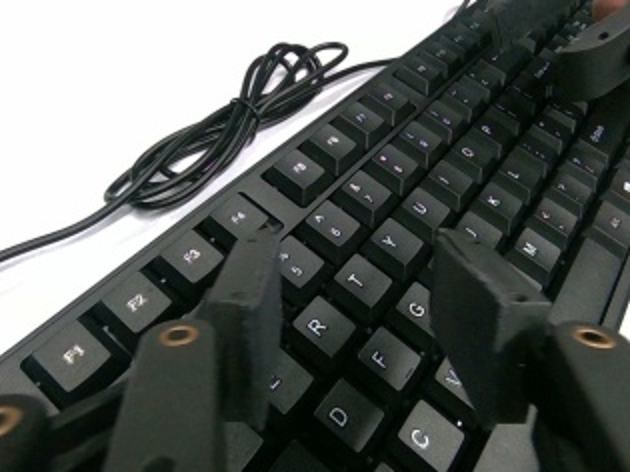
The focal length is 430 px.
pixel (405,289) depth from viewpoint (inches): 5.2
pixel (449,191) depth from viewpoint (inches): 6.0
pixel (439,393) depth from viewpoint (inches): 4.4
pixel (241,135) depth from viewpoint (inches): 6.6
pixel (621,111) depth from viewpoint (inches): 8.0
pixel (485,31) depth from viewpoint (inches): 8.6
